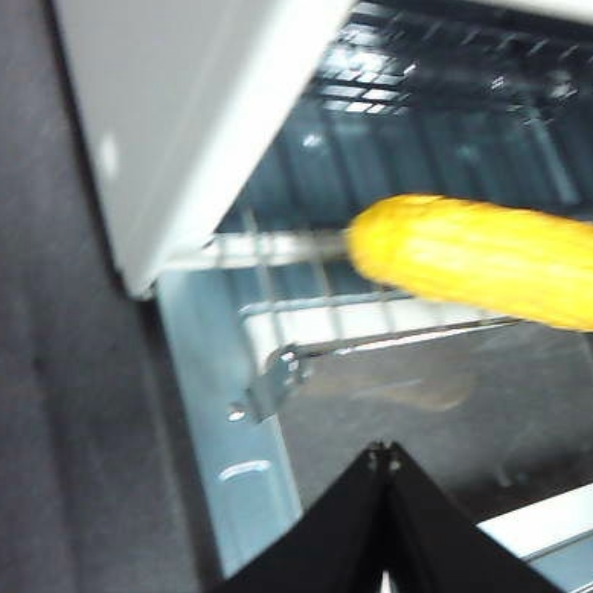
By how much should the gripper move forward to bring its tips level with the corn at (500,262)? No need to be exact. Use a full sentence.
Moving straight along its axis, the tool tip reaches the level of the corn at (500,262) after 6 in.

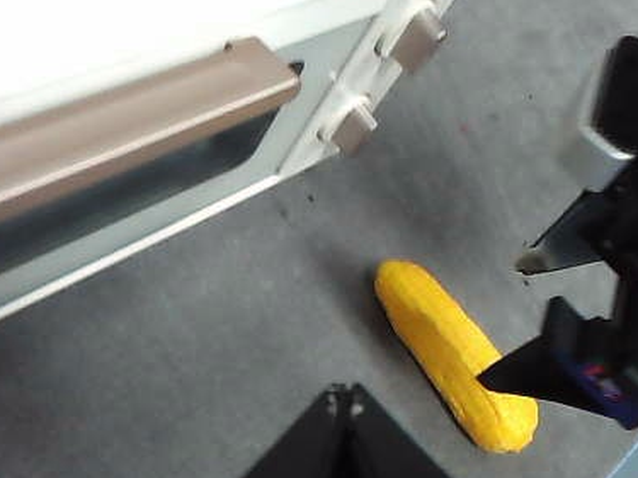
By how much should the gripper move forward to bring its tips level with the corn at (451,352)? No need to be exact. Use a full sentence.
Moving straight along its axis, the tool tip reaches the level of the corn at (451,352) after 12 in.

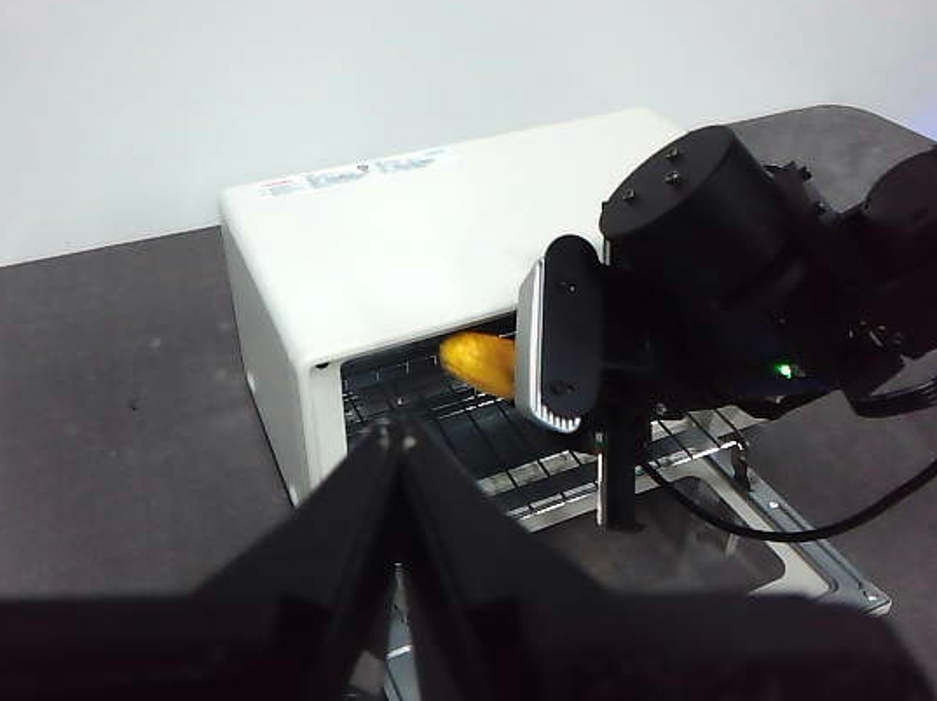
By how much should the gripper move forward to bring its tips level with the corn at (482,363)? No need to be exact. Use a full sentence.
Moving straight along its axis, the tool tip reaches the level of the corn at (482,363) after 9 in.

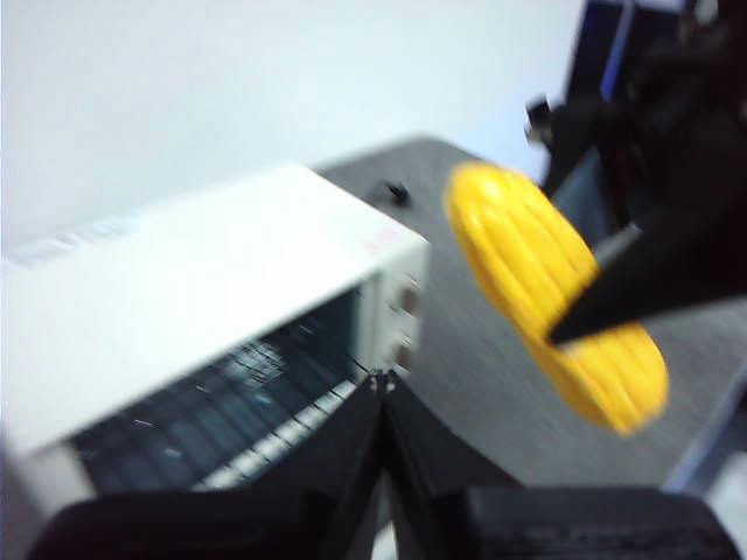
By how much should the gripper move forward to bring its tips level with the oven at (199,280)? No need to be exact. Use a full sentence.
Moving straight along its axis, the tool tip reaches the level of the oven at (199,280) after 12 in.

